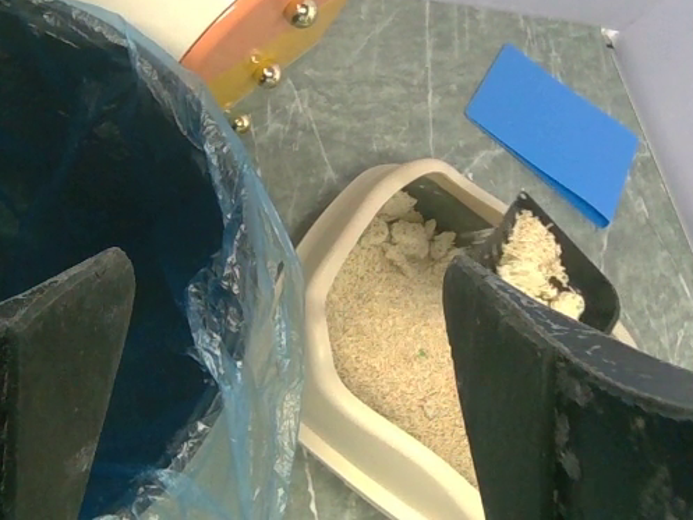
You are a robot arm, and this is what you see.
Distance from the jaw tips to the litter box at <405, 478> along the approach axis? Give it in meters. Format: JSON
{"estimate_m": 0.034}

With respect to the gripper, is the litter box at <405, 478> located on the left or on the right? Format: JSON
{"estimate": "right"}

